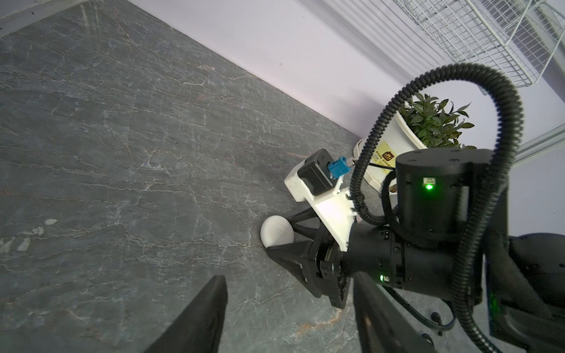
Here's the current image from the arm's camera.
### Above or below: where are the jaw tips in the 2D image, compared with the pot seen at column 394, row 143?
In the 2D image, the jaw tips are below the pot seen at column 394, row 143.

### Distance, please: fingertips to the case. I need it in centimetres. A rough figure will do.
Measured at the fingertips, my distance to the case is 18 centimetres.

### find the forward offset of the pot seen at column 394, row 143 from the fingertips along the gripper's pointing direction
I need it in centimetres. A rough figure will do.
The approach-axis offset between the TCP and the pot is 35 centimetres.

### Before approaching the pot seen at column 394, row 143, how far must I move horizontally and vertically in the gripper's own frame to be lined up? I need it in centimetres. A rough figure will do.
The in-plane displacement from the gripper axis to the pot seen at column 394, row 143 amounts to 24 centimetres to the right and 5 centimetres down.

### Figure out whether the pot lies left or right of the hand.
The side of the gripper that the pot is on is the right.

